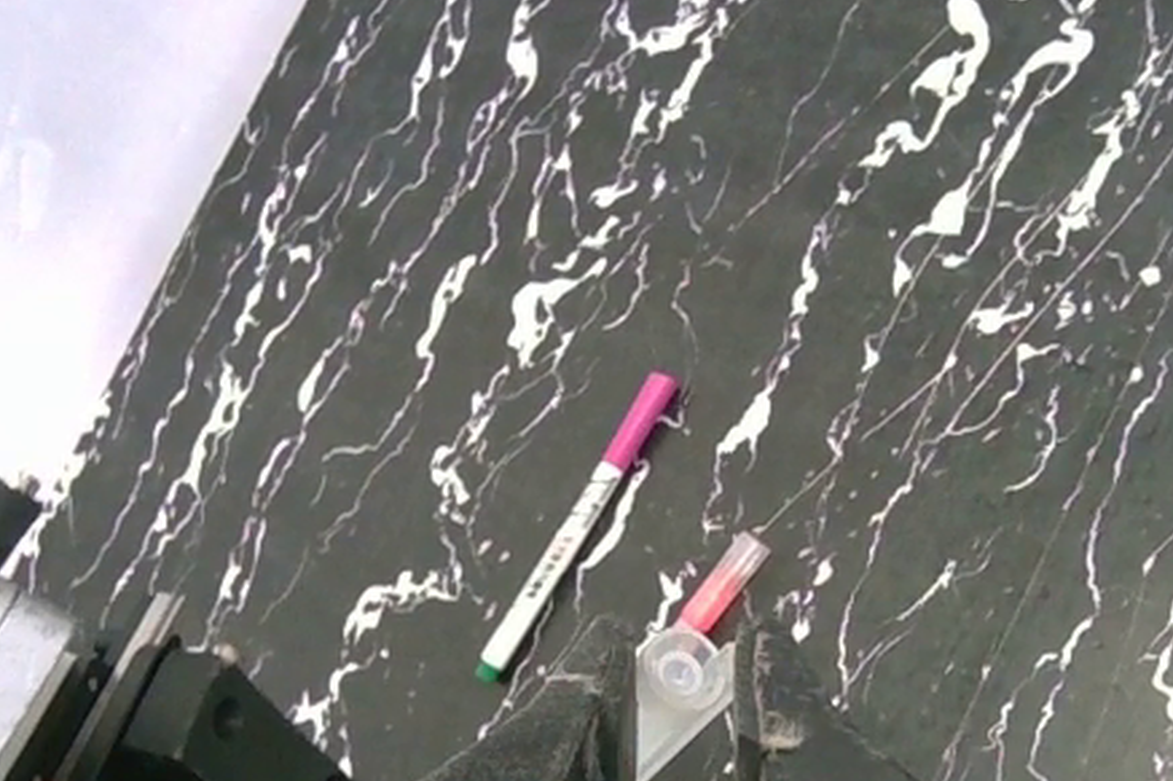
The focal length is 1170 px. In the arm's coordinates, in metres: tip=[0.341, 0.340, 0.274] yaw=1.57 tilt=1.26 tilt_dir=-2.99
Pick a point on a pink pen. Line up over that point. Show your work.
Pink pen: at (656, 398)
Where the gripper would land: (715, 655)
Offset right in the image ≈ -0.144 m
Offset up in the image ≈ 0.165 m
Image right, in the arm's axes = (cos(yaw), sin(yaw)) = (cos(1.57), sin(1.57)) = (0.001, 1.000)
Image up, in the arm's axes = (-sin(yaw), cos(yaw)) = (-1.000, 0.001)
Move = offset right · image right + offset up · image up = -0.144 · (0.001, 1.000) + 0.165 · (-1.000, 0.001) = (-0.165, -0.144) m
Target = tip + move = (0.341, 0.340) + (-0.165, -0.144) = (0.176, 0.196) m
Length of the move = √((-0.165)² + (-0.144)²) = 0.219 m
Lined up already (within 0.02 m)? 0.219 ≥ 0.02, so no
